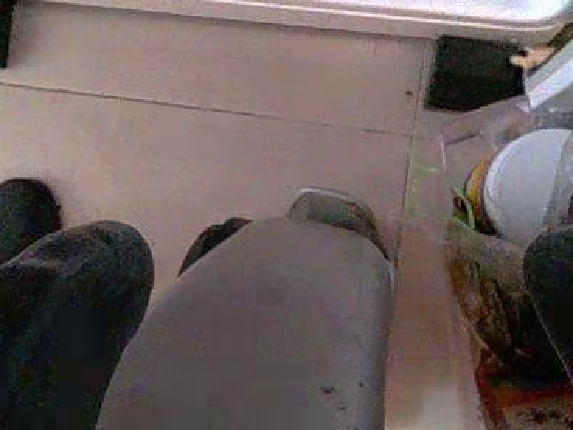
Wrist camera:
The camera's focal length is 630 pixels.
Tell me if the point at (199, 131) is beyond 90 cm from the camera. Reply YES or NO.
NO.
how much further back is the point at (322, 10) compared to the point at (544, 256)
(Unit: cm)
38.6 cm.
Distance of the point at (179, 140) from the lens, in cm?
58.2 cm.
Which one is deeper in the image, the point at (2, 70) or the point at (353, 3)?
The point at (2, 70).
